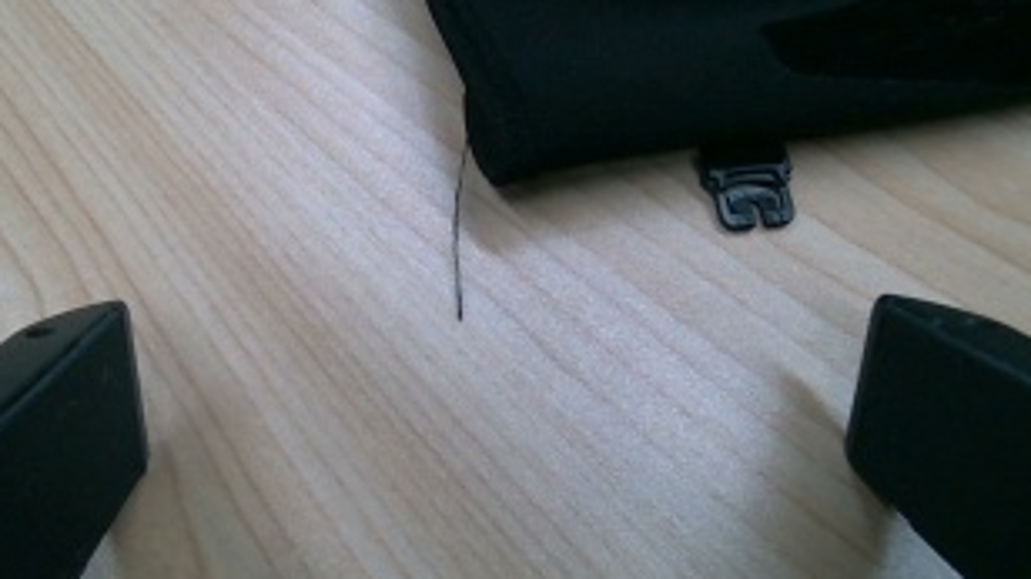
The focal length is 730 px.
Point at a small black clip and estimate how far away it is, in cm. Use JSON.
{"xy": [744, 172], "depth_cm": 11.5}
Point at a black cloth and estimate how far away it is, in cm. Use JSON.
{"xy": [677, 8], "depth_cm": 11.9}
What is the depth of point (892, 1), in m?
0.124
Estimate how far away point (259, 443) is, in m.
0.097
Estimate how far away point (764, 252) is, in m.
0.110
